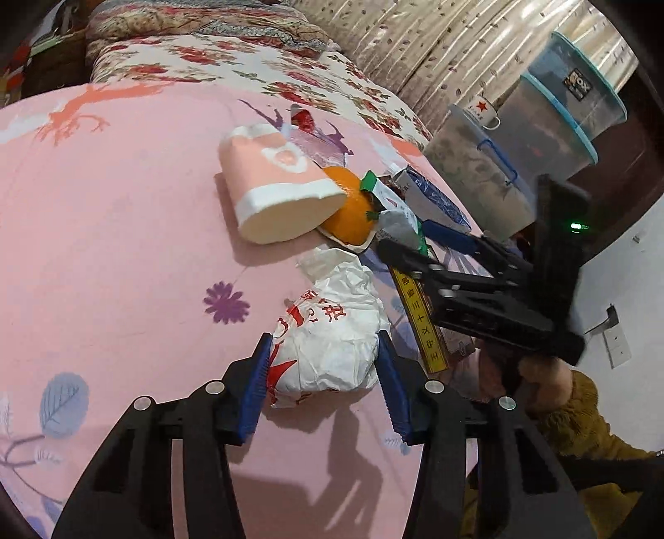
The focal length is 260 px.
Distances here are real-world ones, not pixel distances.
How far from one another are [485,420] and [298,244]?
16.3 cm

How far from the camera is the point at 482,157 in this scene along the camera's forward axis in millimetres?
601

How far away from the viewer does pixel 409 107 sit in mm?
1214

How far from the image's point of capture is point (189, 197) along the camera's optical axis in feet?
0.519

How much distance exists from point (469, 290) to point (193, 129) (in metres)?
0.279

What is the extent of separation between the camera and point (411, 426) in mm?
62

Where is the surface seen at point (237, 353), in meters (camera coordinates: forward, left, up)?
(0.126, 0.047, -0.040)

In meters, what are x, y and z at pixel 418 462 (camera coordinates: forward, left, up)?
(0.146, -0.070, -0.140)

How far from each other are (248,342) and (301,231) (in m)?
0.090

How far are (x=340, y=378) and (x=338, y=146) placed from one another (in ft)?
1.100

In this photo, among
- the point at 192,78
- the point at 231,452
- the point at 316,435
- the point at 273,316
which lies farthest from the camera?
the point at 192,78

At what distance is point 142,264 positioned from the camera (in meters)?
0.118

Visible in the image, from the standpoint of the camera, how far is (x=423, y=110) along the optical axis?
1171 millimetres

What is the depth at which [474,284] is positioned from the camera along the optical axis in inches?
5.09

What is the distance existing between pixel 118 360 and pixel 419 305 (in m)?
0.216

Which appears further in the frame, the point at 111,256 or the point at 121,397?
the point at 111,256

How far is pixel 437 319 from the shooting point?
12.7 centimetres

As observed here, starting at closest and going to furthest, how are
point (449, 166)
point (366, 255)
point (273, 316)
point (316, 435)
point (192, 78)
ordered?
point (316, 435), point (273, 316), point (366, 255), point (192, 78), point (449, 166)

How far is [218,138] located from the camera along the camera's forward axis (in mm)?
211

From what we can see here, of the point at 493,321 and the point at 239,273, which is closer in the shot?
the point at 493,321

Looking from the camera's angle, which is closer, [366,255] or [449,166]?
[366,255]

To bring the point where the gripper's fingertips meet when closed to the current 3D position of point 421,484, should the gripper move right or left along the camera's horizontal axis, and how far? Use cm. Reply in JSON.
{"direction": "right", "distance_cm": 2.3}

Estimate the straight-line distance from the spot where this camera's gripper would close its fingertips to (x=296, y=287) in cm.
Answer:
5.1

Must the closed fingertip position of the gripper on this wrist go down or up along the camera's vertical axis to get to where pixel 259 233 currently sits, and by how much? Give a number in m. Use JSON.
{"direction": "up", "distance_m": 0.063}

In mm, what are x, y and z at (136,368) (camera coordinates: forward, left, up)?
(92, 92, -44)

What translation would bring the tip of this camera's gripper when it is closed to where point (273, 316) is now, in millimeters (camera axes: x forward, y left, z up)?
(18, 31, 12)

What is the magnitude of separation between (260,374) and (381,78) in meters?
1.773
